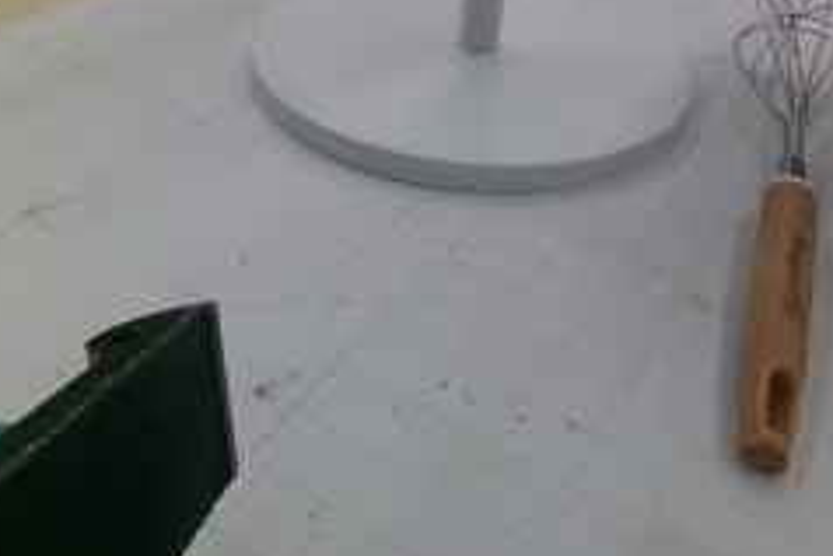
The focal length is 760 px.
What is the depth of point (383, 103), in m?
0.318
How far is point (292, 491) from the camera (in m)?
0.191
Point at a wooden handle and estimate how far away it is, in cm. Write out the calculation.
Pixel: (778, 305)
Edges: (743, 321), (806, 327)
Size in the image = √((806 - 743)² + (327 - 321)²) = 63 px
Actual size ≈ 1.9 cm
Depth = focal length × actual size / size in the image = 760 × 1.9 / 63 = 22.9 cm
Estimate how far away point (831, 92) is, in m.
0.399
